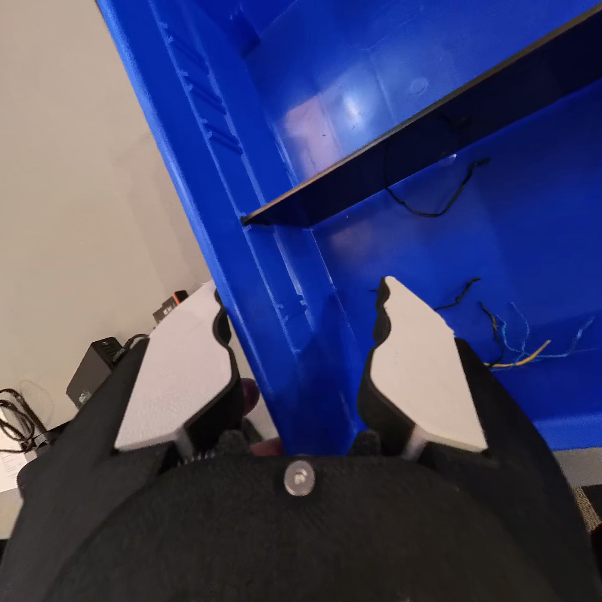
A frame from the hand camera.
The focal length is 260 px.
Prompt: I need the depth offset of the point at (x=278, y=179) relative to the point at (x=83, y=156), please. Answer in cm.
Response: -10.9

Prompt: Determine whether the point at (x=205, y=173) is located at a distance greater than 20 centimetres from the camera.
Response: no

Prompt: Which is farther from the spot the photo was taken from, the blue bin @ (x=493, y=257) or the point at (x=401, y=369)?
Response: blue bin @ (x=493, y=257)

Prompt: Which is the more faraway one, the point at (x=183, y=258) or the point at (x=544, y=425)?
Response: point at (x=183, y=258)

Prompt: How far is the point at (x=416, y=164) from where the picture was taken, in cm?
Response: 13.6

